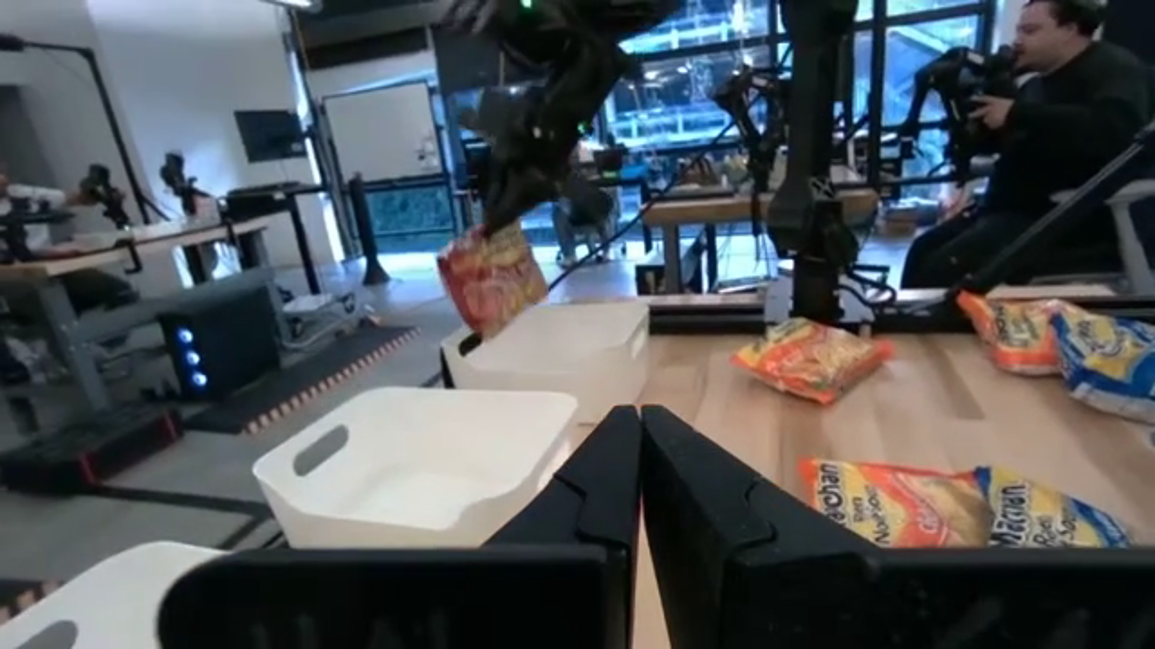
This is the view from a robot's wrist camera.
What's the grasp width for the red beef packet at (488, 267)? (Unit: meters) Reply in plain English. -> To grasp the red beef packet at (488, 267), the gripper must open about 0.093 m.
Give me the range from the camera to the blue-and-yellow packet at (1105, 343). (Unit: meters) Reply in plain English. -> Along the camera's viewing axis, the blue-and-yellow packet at (1105, 343) is 0.507 m out.
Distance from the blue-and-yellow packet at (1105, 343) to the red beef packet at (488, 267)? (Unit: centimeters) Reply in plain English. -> The red beef packet at (488, 267) and the blue-and-yellow packet at (1105, 343) are 56.0 cm apart.
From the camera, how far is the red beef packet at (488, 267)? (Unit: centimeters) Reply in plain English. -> The red beef packet at (488, 267) has a depth from the camera of 57.0 cm.
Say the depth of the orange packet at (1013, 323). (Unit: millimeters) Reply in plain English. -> The range from the camera to the orange packet at (1013, 323) is 607 mm.
